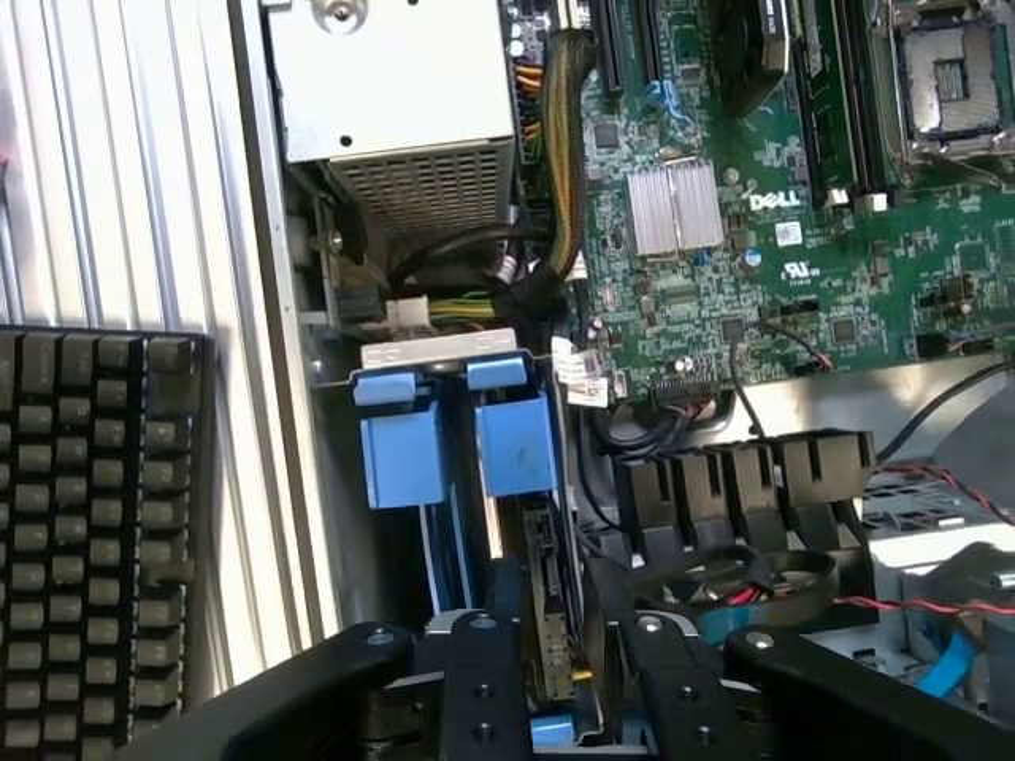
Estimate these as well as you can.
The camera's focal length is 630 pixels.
Q1. To move the black keyboard at (103, 411) to the centre of the picture, should it be slid right or left?
A. left
B. right
A1. B

Q2. To slide the silver heatsink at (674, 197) away from the centre of the photo, which side of it should you push on, left or right?
A. right
B. left
A2. B

